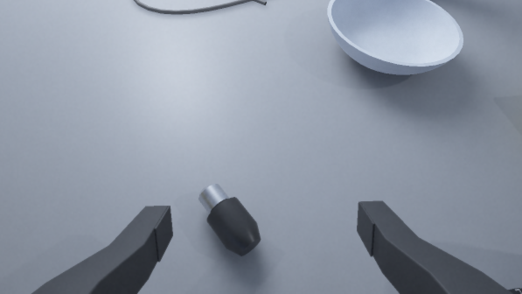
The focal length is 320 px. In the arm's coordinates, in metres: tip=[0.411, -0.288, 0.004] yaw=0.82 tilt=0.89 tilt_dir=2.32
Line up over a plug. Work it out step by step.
Plug: at (230, 220)
Spot straight below the gripper: (259, 246)
Gap right in the image ≈ -0.015 m
Gap up in the image ≈ 0.005 m
Image right, in the arm's axes = (cos(yaw), sin(yaw)) = (cos(0.82), sin(0.82)) = (0.682, 0.731)
Image up, in the arm's axes = (-sin(yaw), cos(yaw)) = (-0.731, 0.682)
Move = gap right * image right + gap up * image up = -0.015 * (0.682, 0.731) + 0.005 * (-0.731, 0.682) = (-0.014, -0.008) m
Target = tip + move = (0.411, -0.288) + (-0.014, -0.008) = (0.397, -0.296) m
Distance to move = sqrt((-0.014)^2 + (-0.008)^2) = 0.016 m
Lined up before the move (within 0.02 m)? 0.016 < 0.02, so yes
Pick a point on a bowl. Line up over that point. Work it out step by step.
Bowl: at (393, 30)
Spot straight below the gripper: (259, 246)
Gap right in the image ≈ 0.117 m
Gap up in the image ≈ 0.183 m
Image right, in the arm's axes = (cos(yaw), sin(yaw)) = (cos(0.82), sin(0.82)) = (0.682, 0.731)
Image up, in the arm's axes = (-sin(yaw), cos(yaw)) = (-0.731, 0.682)
Move = gap right * image right + gap up * image up = 0.117 * (0.682, 0.731) + 0.183 * (-0.731, 0.682) = (-0.054, 0.210) m
Target = tip + move = (0.411, -0.288) + (-0.054, 0.210) = (0.357, -0.078) m
Distance to move = sqrt((-0.054)^2 + 0.210^2) = 0.217 m
Lined up before the move (within 0.02 m)? 0.217 >= 0.02, so no
